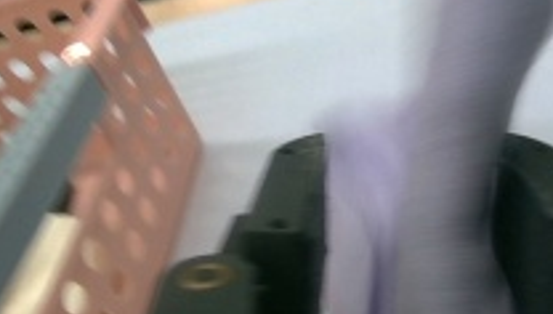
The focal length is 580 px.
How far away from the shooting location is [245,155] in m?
0.249

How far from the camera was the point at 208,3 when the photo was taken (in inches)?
16.73

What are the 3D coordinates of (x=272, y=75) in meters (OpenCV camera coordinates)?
(-0.001, -0.039, 0.284)

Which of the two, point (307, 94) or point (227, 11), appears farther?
point (227, 11)

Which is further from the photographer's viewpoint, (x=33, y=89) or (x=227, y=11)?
(x=227, y=11)

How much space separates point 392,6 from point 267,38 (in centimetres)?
6.8

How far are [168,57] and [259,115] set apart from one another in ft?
0.320

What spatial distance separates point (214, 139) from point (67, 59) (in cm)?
9.9

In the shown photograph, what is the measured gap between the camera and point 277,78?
0.922ft

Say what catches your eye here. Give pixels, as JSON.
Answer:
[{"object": "pale lilac fabric sock", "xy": [455, 235]}]

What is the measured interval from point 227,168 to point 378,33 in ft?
0.325

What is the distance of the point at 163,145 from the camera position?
22.6 cm

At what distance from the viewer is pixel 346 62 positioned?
0.268 m

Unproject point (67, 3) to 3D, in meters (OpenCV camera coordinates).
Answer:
(-0.076, -0.057, 0.228)

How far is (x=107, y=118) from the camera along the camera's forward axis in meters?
0.194

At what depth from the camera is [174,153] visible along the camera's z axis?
0.234 m

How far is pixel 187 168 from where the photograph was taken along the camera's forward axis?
9.54 inches
